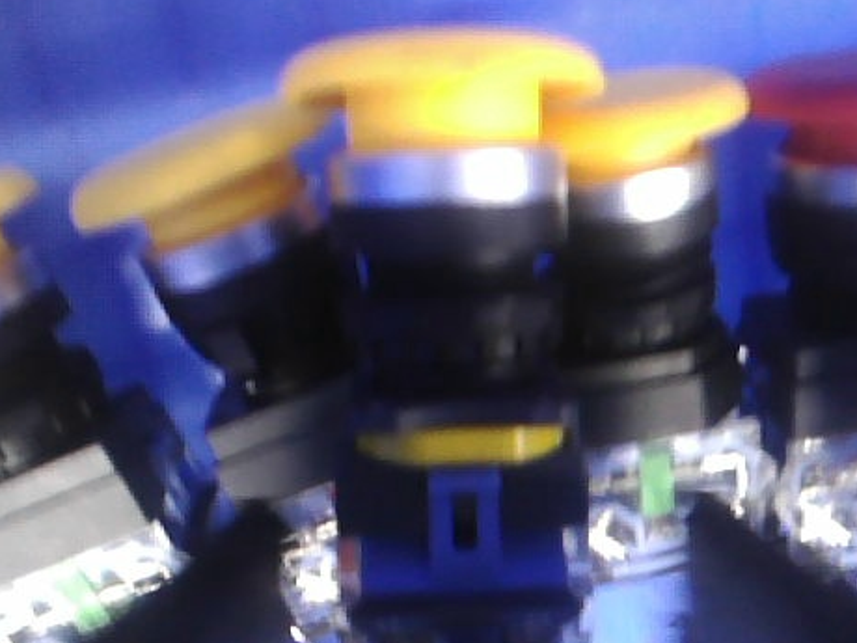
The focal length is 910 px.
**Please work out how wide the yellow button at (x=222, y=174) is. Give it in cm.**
~1.4 cm

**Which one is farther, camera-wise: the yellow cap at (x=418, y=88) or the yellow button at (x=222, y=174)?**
the yellow button

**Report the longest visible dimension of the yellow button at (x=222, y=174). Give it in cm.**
~3.0 cm

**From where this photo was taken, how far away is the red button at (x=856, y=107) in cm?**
~12.6 cm

